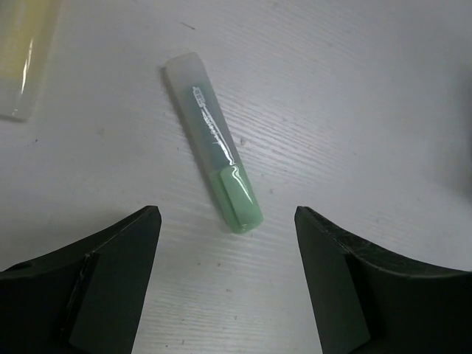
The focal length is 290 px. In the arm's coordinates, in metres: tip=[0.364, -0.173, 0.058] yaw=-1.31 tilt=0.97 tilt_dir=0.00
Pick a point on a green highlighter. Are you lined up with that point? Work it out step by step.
Green highlighter: pixel (214, 162)
Spot straight below the gripper: (206, 207)
Gap right in the image: about 0.002 m
Gap up in the image: about 0.028 m
Image right, in the arm's axes = (cos(yaw), sin(yaw)) = (cos(-1.31), sin(-1.31)) = (0.258, -0.966)
Image up, in the arm's axes = (-sin(yaw), cos(yaw)) = (0.966, 0.258)
Move = gap right * image right + gap up * image up = 0.002 * (0.258, -0.966) + 0.028 * (0.966, 0.258) = (0.028, 0.005) m
Target = tip + move = (0.364, -0.173) + (0.028, 0.005) = (0.392, -0.168) m
Distance to move = sqrt(0.028^2 + 0.005^2) = 0.028 m
Lined up (within 0.02 m)? 0.028 >= 0.02, so no
